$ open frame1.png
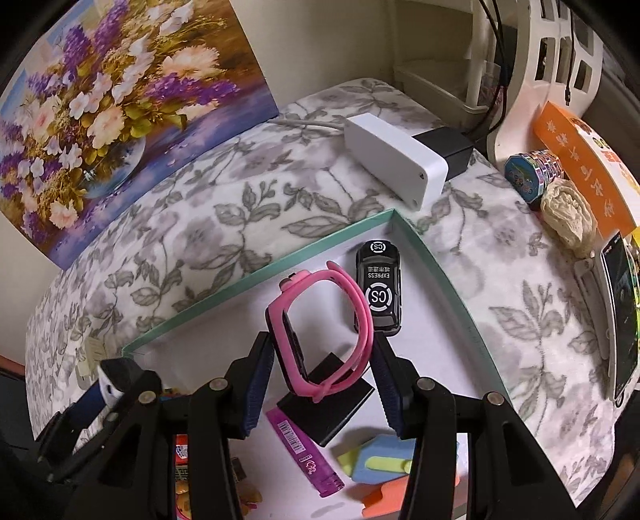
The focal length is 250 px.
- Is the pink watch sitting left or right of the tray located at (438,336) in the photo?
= left
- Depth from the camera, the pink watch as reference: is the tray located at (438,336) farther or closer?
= farther
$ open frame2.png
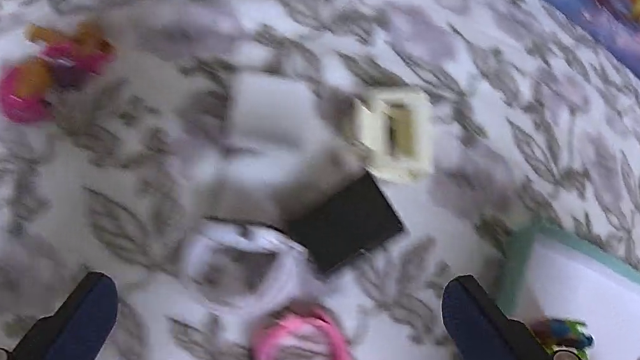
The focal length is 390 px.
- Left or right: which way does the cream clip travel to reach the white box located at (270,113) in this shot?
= left
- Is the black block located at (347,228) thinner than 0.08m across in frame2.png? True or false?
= true
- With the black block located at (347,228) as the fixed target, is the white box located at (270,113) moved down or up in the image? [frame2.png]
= down
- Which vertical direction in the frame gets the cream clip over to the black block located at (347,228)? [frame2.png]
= down
